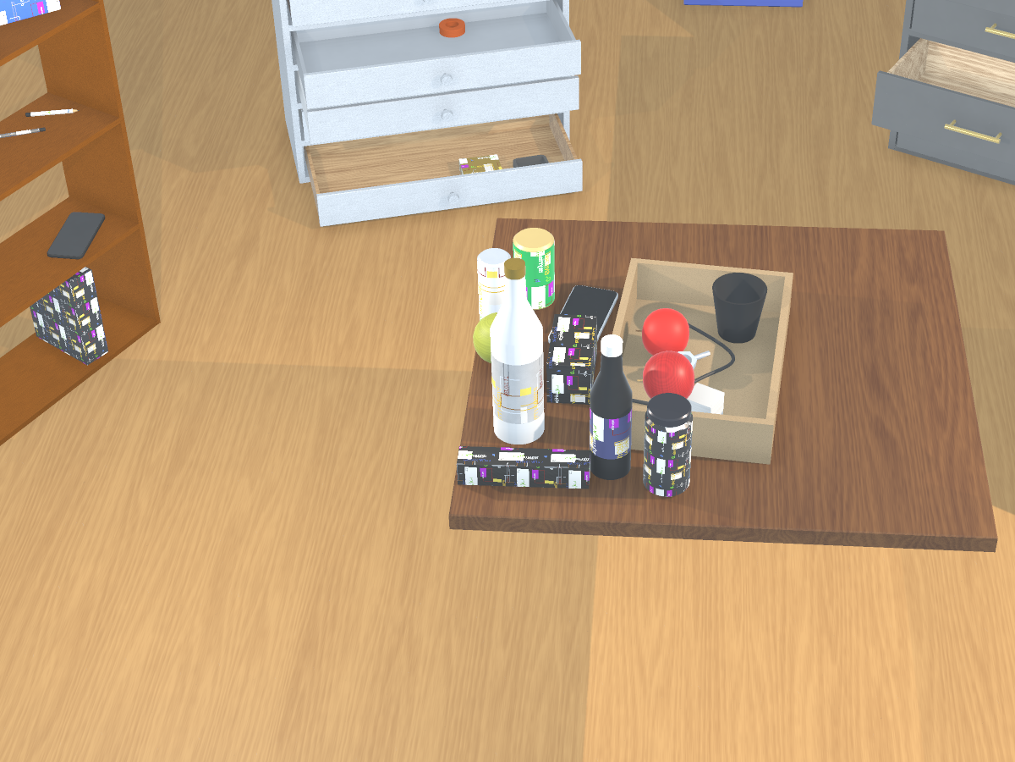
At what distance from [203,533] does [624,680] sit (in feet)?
2.86

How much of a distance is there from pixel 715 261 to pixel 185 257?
156.9 centimetres

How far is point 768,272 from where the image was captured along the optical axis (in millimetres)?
2929

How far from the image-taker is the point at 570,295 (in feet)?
9.87

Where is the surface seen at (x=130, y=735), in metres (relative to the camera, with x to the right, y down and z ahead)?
(-0.638, 0.600, 3.115)

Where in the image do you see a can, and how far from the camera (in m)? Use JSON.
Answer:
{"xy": [537, 265], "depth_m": 2.931}

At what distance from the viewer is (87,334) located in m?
3.85

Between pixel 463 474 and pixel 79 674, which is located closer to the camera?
pixel 463 474

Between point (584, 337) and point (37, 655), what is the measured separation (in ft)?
3.91

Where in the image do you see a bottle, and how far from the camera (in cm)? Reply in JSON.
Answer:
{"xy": [517, 362], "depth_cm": 263.5}

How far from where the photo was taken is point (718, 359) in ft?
9.43

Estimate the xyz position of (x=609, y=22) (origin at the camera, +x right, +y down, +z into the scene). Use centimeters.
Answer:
(28.0, -98.3, 504.4)

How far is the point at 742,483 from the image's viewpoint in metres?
2.65

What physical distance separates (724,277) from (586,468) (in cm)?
46.0

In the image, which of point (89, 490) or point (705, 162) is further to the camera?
point (705, 162)

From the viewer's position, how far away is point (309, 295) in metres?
4.09

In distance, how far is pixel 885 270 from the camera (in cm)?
305.3

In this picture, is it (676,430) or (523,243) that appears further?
(523,243)

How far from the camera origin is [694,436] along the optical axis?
267.9cm
